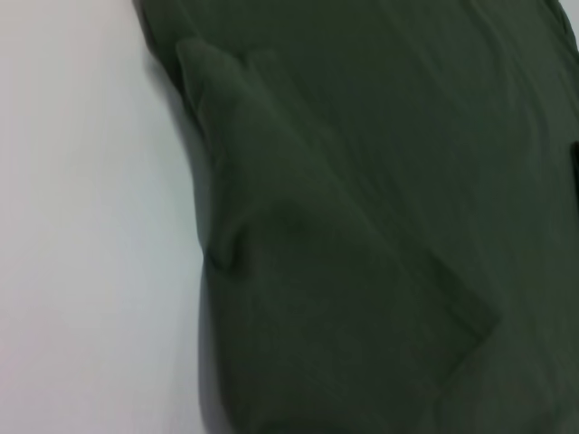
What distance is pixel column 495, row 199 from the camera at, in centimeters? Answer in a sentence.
The camera is separated from pixel column 495, row 199 by 36.8 centimeters.
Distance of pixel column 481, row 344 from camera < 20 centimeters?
Nope
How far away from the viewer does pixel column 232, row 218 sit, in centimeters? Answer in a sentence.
Pixel column 232, row 218 sits 21.7 centimeters from the camera.
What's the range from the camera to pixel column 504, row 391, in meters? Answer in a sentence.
Along the camera's viewing axis, pixel column 504, row 391 is 0.294 meters out.
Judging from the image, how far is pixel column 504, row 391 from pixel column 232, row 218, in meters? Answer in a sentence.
The Euclidean distance from pixel column 504, row 391 to pixel column 232, row 218 measures 0.182 meters.
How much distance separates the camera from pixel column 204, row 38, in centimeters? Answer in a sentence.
The distance between the lens and pixel column 204, row 38 is 25.2 centimeters.
